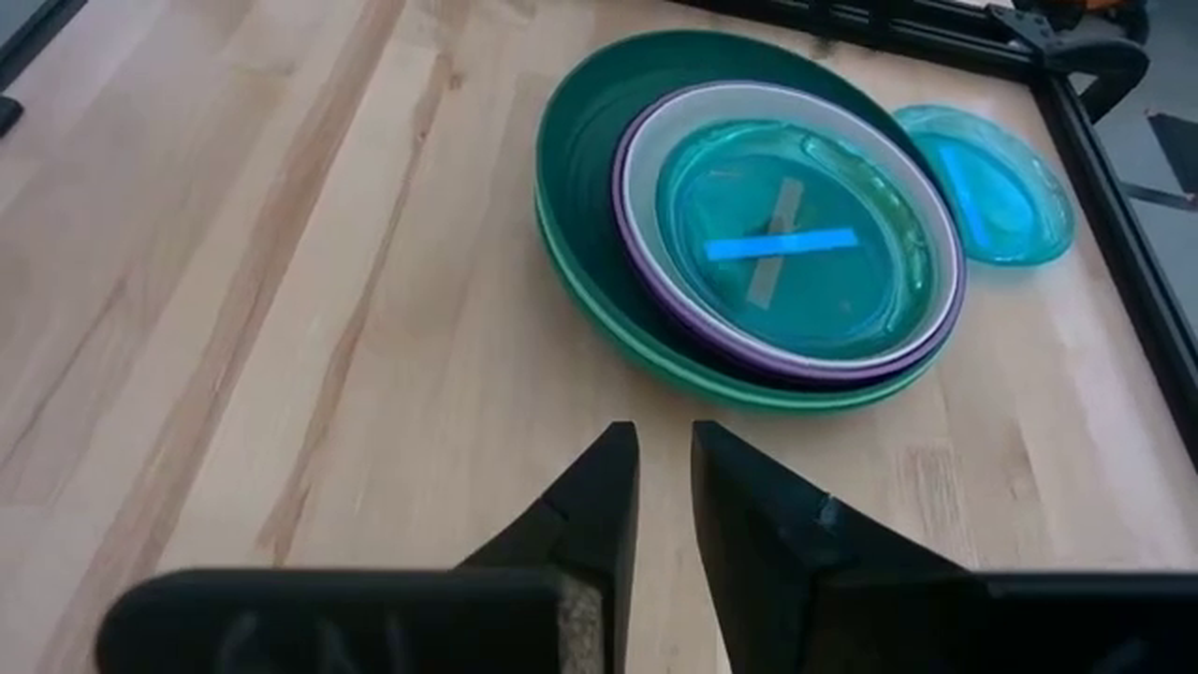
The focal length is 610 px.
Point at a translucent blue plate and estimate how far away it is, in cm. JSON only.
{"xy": [796, 233], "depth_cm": 33.2}
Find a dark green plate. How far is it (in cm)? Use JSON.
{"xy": [583, 150], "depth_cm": 32.0}
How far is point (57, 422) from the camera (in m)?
0.260
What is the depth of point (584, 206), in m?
0.302
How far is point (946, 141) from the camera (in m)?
0.472
